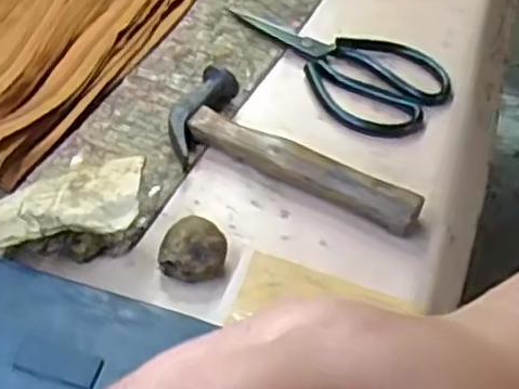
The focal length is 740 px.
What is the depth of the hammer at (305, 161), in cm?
55.7
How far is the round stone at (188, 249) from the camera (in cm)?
49.3
